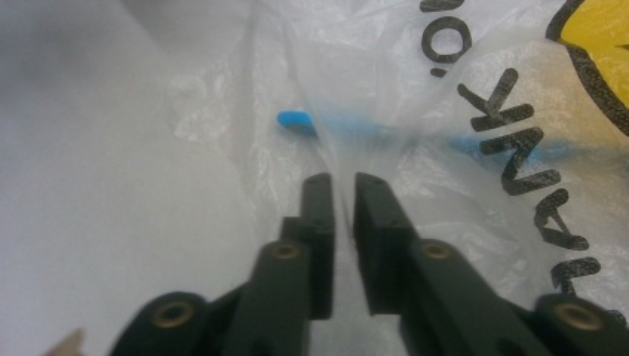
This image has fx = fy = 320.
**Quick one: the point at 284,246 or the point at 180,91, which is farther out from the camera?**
the point at 180,91

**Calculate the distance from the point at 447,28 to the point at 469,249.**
12.6 centimeters

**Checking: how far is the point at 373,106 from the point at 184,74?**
11.0 centimeters

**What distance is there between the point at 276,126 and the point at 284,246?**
10.8 centimeters

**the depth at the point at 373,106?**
16.1 centimeters

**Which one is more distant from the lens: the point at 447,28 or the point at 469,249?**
the point at 447,28

